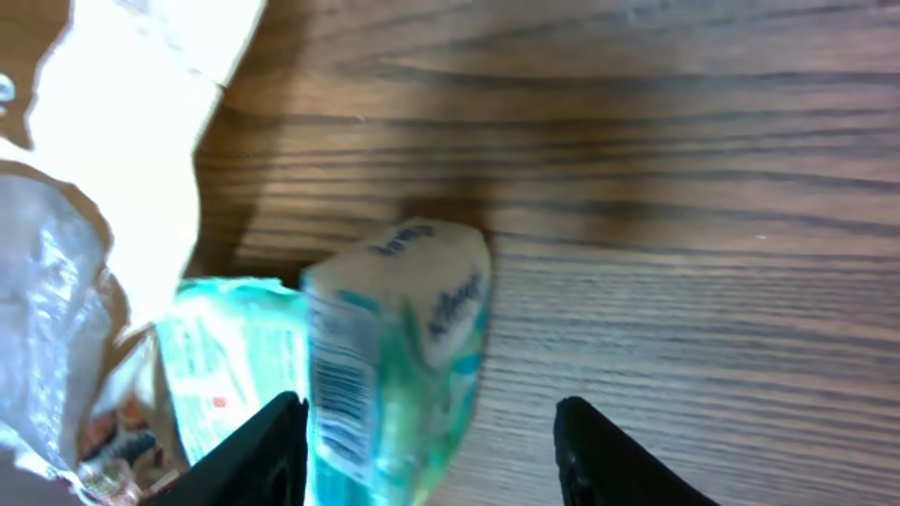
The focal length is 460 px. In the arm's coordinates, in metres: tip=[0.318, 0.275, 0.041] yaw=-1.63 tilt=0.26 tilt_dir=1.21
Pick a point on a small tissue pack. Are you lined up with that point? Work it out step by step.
Small tissue pack: pixel (401, 338)
Where the gripper would land: (468, 358)
Gap right in the picture ≈ -0.010 m
Gap up in the picture ≈ 0.017 m
Picture right, in the arm's axes = (cos(yaw), sin(yaw)) = (cos(-1.63), sin(-1.63)) = (-0.059, -0.998)
Picture up, in the arm's axes = (-sin(yaw), cos(yaw)) = (0.998, -0.059)
Move = gap right × picture right + gap up × picture up = -0.010 × (-0.059, -0.998) + 0.017 × (0.998, -0.059) = (0.018, 0.009) m
Goal = tip + move = (0.318, 0.275) + (0.018, 0.009) = (0.336, 0.284) m
Length of the move = √(0.018² + 0.009²) = 0.02012 m
Lined up (within 0.02 m)? 0.02012 ≥ 0.02, so no
